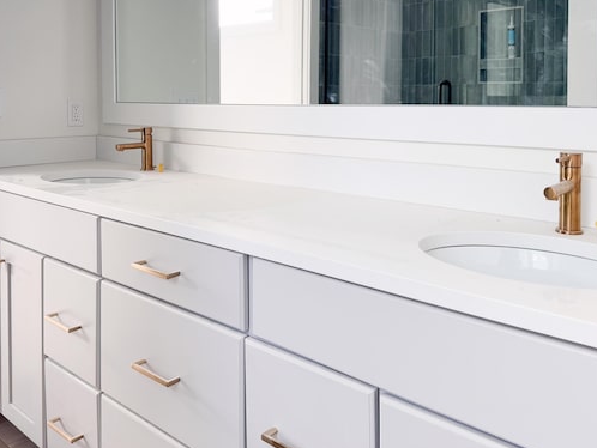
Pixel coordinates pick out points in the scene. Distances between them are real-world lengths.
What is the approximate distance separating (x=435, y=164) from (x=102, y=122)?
56.1 inches

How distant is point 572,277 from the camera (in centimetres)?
117

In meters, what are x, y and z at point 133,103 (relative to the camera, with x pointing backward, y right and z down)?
(-2.34, -0.57, -0.42)

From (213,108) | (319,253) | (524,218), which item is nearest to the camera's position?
(319,253)

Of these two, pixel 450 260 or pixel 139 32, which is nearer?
pixel 450 260

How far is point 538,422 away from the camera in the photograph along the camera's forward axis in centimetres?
80

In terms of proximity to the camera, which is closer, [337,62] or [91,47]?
[337,62]

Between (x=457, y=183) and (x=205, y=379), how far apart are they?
675mm

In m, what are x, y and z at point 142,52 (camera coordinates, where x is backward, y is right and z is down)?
(-2.33, -0.54, -0.60)

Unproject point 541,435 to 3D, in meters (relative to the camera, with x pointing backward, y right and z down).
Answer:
(-0.80, 0.28, 0.25)

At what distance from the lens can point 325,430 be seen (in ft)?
3.48

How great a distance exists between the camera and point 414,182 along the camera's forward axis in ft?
5.13

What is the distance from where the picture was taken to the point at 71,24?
7.79 ft

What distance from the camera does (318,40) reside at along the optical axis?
67.6 inches

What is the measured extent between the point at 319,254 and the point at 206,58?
3.96 ft

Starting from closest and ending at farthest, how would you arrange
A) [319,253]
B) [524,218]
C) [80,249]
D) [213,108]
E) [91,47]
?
1. [319,253]
2. [524,218]
3. [80,249]
4. [213,108]
5. [91,47]

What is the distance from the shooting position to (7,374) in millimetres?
1990

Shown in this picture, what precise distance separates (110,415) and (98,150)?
1208 mm

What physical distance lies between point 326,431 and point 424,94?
0.80 metres

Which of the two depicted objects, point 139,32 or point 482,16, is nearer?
point 482,16

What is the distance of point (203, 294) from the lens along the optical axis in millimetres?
1274

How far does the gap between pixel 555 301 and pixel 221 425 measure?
69 cm

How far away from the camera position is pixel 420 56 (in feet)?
4.94
